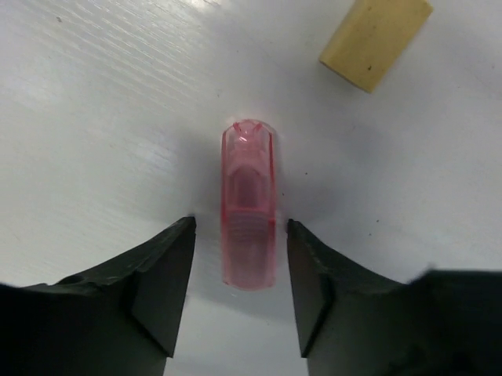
How far is the fingertip position from the small tan block at <377, 29>? Round it.
4 inches

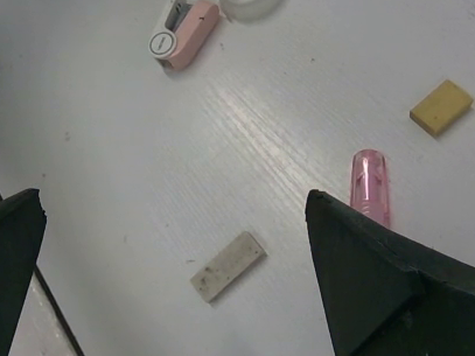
How far is the fingertip position from the pink pen at <369, 195>? Round it.
8 inches

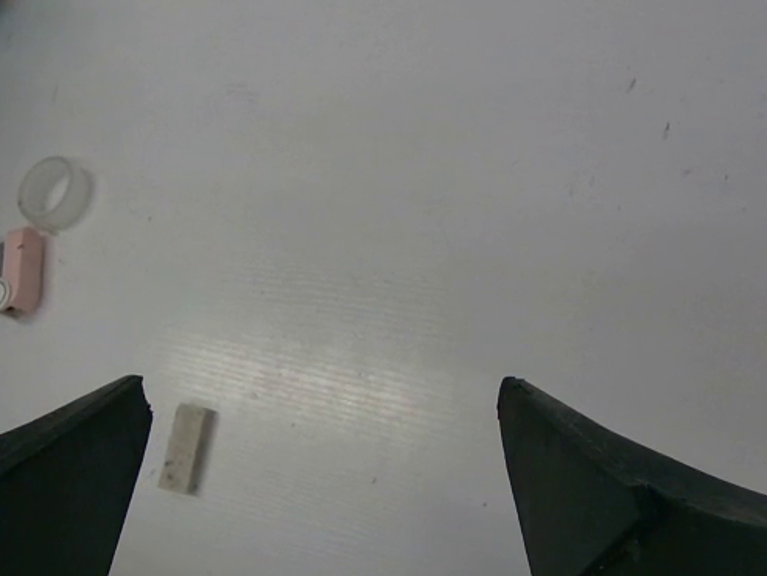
How far is the fingertip position from the small tan block at <195, 421>? Round it.
10 inches

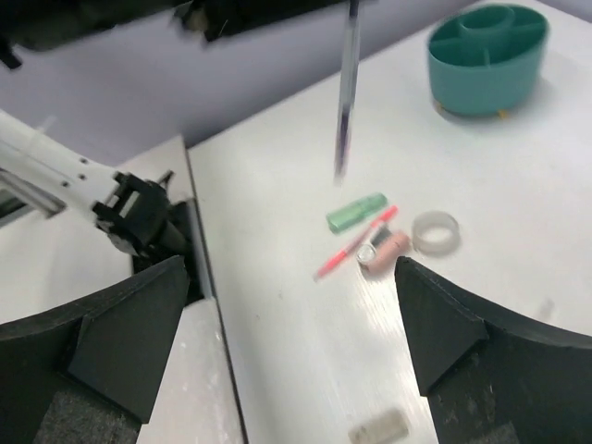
How far is the fingertip position from the pen at <331, 264>? Round it.
13 inches

